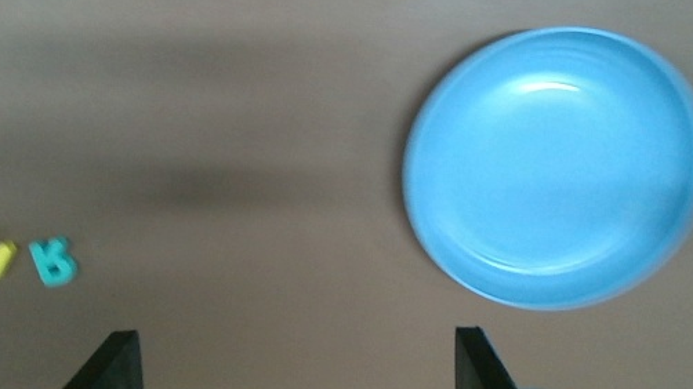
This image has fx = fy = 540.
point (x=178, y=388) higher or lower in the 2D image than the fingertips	Lower.
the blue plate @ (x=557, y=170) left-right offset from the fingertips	Right 16.9cm.
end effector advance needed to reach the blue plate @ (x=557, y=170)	21.1cm.
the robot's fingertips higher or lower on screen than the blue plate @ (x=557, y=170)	Lower.
